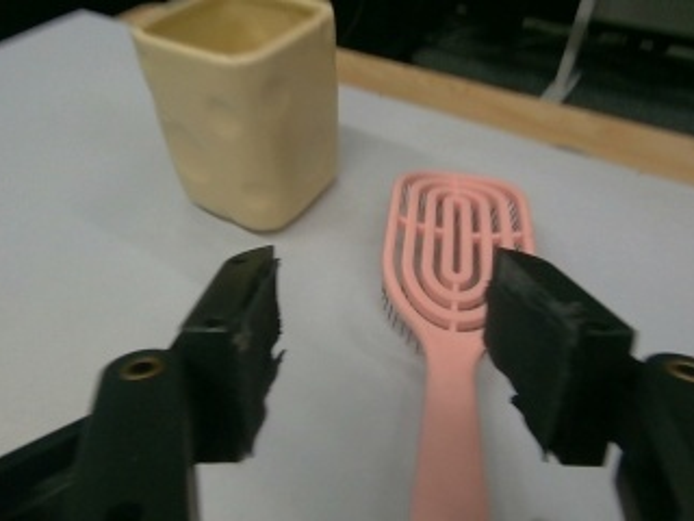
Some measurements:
**Question:** Work out how far the hairbrush at 456,283 is from the cup at 246,107. Give it in centimeters.
**Answer:** 12.7 cm

**Question:** How long would a straight line from the surface at 159,276 to the surface at 83,59 be in centimeters?
**Answer:** 31.9 cm

**Question:** How far away does the hairbrush at 456,283 sit from the point where this was shot in centimeters?
**Answer:** 22.1 cm

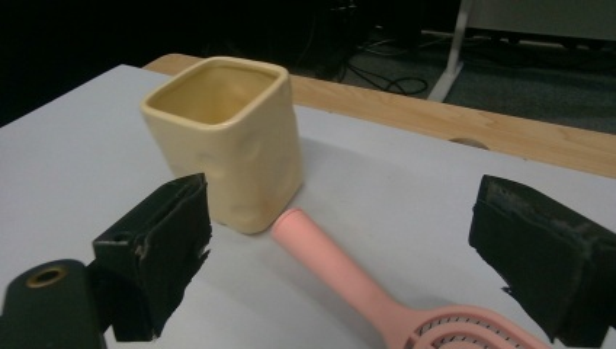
**Question:** Work out how far the pink hairbrush at 349,284 is from the cream cup at 224,137. Give it in centimeters.
**Answer:** 11.6 cm

**Question:** How long would a straight line from the surface at 215,67 to the surface at 443,115 be in centimeters?
**Answer:** 27.0 cm

**Question:** How far away does the cream cup at 224,137 sit from the point where this was shot in centimeters?
**Answer:** 18.2 cm

